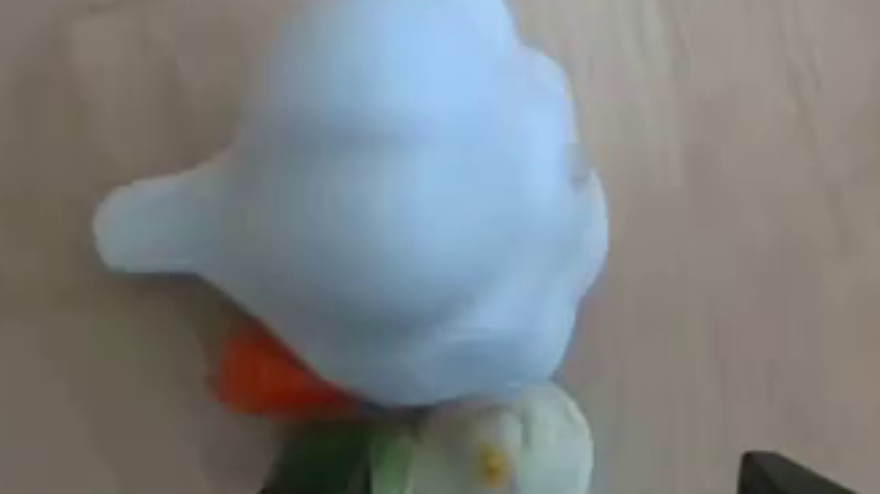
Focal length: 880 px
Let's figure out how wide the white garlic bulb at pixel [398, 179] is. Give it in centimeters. Measured across, the white garlic bulb at pixel [398, 179] comes to 5.1 cm.
